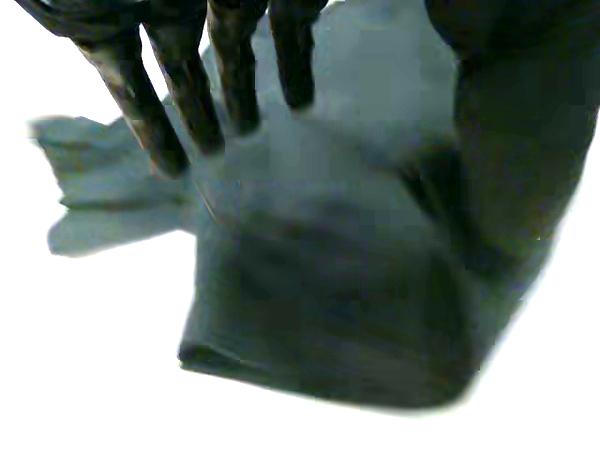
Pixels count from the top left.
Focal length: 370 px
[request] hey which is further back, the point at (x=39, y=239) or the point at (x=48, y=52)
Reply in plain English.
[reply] Of the point at (x=39, y=239) and the point at (x=48, y=52), the one farther from the camera is the point at (x=48, y=52).
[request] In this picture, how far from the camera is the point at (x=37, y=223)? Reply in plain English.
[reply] The point at (x=37, y=223) appears at a camera distance of 42.3 centimetres.
